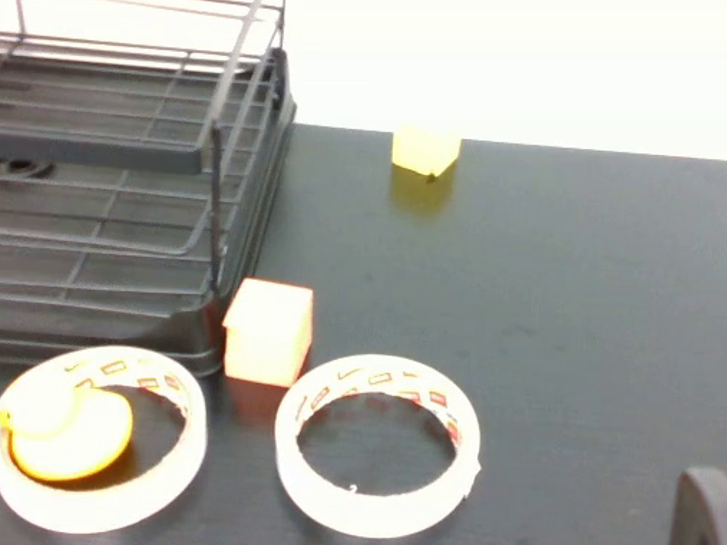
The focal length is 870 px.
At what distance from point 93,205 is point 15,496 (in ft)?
0.680

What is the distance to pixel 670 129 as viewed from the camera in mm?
651

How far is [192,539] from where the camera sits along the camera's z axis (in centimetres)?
36.5

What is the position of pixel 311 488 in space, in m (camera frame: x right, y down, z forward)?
(-0.022, 0.092, 0.367)

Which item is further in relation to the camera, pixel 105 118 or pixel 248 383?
pixel 105 118

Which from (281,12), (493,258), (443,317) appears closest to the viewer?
(443,317)

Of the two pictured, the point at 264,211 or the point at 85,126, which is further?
the point at 85,126

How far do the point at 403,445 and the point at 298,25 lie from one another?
33.7cm

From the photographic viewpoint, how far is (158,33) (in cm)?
66.2

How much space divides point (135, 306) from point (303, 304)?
0.083 meters

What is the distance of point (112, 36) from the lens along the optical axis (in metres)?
0.666

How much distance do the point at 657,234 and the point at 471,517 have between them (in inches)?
10.58

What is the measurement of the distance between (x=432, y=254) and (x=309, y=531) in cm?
21.0

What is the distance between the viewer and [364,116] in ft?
2.161

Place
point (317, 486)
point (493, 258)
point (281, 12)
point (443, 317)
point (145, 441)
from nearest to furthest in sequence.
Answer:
point (317, 486) < point (145, 441) < point (443, 317) < point (493, 258) < point (281, 12)

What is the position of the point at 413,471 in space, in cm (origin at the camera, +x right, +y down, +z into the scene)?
(2.3, 9.2, 39.7)

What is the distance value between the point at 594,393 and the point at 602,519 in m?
0.079

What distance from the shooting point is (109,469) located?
38.9 cm

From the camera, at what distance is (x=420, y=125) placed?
0.579 metres

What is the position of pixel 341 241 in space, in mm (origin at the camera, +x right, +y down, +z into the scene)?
(-13, -19, 533)

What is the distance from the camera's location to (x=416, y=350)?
0.463 meters

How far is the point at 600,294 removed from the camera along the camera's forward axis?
0.511m

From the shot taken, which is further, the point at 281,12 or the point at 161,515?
the point at 281,12
